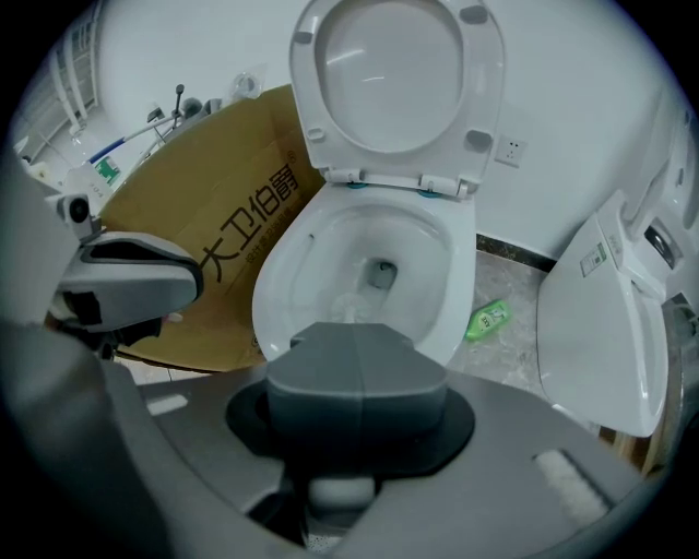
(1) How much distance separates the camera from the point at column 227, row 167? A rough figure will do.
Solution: The z-distance from the camera to the point at column 227, row 167 is 25cm.
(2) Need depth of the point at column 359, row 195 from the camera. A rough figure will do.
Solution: The camera's distance to the point at column 359, row 195 comes out to 35cm.
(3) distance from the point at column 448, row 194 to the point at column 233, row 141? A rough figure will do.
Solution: The real-world distance between the point at column 448, row 194 and the point at column 233, row 141 is approximately 45cm.
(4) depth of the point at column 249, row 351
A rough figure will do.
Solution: The point at column 249, row 351 appears at a camera distance of 43cm.
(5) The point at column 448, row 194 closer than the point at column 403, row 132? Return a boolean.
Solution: false
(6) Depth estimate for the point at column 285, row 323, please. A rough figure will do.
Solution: The point at column 285, row 323 sits 27cm from the camera.
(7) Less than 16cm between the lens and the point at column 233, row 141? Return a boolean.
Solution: false
